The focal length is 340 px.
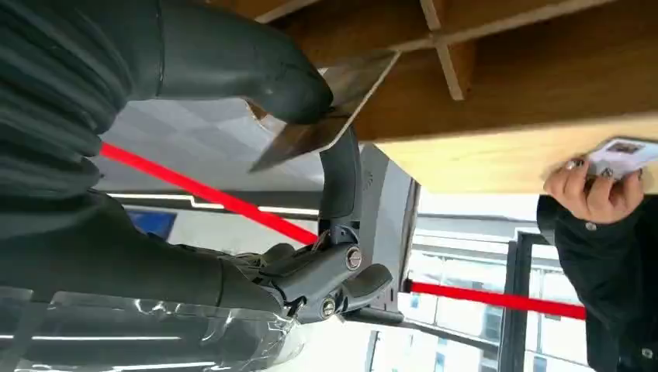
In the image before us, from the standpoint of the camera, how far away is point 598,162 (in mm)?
383

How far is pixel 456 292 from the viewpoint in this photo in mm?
1423

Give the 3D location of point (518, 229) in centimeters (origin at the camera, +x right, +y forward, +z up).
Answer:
(177.1, 312.3, -38.7)

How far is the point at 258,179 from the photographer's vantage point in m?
3.82

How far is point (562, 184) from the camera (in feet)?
1.39

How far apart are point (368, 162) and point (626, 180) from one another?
1051mm

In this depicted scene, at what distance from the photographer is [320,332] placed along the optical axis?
10.280 feet

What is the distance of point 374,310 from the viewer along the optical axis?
3.847 feet

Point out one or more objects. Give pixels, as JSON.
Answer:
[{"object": "card", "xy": [348, 94]}]

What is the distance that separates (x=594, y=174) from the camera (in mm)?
409

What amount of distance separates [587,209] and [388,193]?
93.4cm

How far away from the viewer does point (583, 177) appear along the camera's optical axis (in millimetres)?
401

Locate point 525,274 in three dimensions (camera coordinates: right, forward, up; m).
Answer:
(1.871, 3.176, -0.824)
